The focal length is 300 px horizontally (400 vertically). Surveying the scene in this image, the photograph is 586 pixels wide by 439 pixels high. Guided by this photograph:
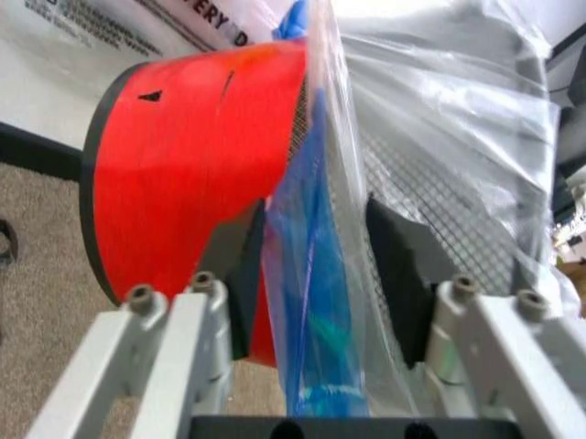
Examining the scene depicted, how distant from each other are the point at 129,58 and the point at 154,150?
0.518ft

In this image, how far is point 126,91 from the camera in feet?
0.695

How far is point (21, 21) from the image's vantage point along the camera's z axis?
244 mm

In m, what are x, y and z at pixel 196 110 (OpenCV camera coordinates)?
(-0.060, -0.052, 0.185)

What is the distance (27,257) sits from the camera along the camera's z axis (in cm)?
36.8

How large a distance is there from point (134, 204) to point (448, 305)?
0.185 metres

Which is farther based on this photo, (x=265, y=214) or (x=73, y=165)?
(x=73, y=165)

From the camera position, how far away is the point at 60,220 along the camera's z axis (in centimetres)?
41.3

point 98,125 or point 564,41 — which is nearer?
point 98,125

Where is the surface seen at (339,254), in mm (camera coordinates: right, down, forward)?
(22, 12, 141)

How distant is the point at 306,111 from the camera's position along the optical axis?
0.529 ft

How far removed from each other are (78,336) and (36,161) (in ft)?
0.618

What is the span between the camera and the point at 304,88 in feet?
0.543

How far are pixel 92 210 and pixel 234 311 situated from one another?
16.6 cm

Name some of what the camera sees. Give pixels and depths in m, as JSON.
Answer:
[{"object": "bag", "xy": [316, 302], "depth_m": 0.143}]

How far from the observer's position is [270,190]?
6.33 inches

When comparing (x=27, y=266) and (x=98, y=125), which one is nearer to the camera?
(x=98, y=125)

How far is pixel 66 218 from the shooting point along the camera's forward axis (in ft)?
1.376
